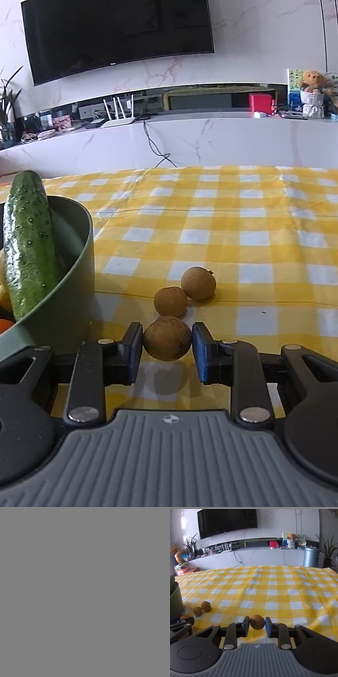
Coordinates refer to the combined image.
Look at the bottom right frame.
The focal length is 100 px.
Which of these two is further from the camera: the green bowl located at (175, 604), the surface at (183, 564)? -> the surface at (183, 564)
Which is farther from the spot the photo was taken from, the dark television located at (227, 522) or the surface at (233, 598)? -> the dark television located at (227, 522)
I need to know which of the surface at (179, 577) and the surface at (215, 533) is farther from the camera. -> the surface at (215, 533)
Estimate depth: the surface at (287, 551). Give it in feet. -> about 4.8 feet
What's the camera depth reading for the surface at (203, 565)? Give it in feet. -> about 5.9 feet
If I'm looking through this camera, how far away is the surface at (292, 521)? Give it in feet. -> about 4.3 feet
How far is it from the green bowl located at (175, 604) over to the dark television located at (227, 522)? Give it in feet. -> about 6.0 feet
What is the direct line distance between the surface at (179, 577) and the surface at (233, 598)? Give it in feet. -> about 1.9 feet
